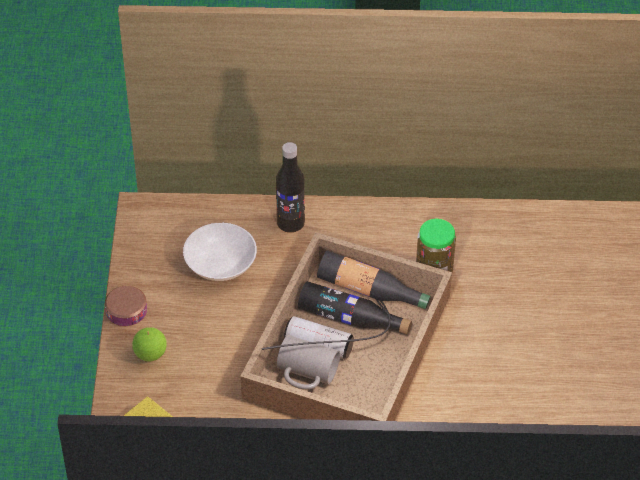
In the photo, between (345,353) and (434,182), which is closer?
(345,353)

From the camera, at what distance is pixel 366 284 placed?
12.224ft

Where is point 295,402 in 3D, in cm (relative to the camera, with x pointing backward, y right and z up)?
(-359.0, -4.8, -31.6)

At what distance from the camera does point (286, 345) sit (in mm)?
3596

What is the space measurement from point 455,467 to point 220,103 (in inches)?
48.80

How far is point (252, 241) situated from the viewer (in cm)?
386.4

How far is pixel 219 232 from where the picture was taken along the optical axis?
390.0cm

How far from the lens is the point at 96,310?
16.166ft

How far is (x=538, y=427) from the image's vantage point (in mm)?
3264

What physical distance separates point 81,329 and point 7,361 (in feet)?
0.698

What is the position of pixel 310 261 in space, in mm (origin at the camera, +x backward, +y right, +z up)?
(-3814, -20, -44)

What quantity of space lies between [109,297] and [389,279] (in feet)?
1.885

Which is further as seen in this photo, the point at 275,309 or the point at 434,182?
the point at 434,182

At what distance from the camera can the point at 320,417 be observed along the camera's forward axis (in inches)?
141.53

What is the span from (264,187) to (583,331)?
39.57 inches

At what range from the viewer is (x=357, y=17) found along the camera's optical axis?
4.020 meters

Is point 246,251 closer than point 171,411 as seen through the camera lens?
No
